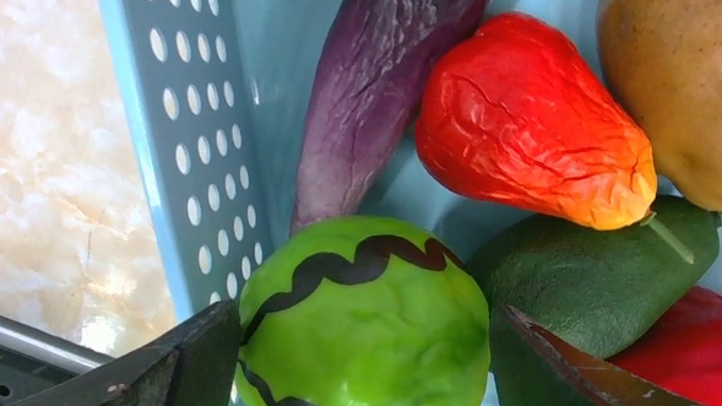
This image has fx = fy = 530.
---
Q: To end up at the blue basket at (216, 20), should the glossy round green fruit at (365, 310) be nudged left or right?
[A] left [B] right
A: A
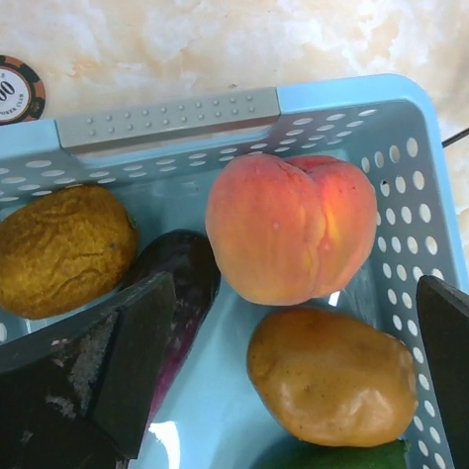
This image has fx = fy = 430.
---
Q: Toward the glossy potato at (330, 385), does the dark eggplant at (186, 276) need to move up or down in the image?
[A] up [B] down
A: B
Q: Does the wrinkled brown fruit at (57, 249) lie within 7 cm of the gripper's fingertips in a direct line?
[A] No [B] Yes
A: A
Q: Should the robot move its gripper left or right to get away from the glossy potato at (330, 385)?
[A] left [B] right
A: A
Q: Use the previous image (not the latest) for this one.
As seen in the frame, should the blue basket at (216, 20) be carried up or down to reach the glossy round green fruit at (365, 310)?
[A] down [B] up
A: A
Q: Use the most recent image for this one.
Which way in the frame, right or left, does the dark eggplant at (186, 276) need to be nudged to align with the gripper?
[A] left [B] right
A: B
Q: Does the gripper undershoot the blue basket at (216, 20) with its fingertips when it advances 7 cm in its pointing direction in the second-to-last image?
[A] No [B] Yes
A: B
